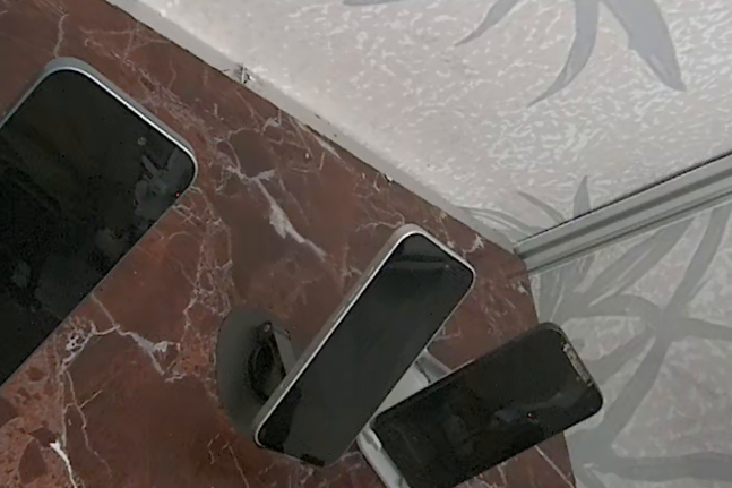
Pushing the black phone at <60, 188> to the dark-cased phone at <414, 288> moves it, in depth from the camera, farther
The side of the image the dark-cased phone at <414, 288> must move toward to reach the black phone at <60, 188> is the left.
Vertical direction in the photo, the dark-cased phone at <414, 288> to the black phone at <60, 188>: up.
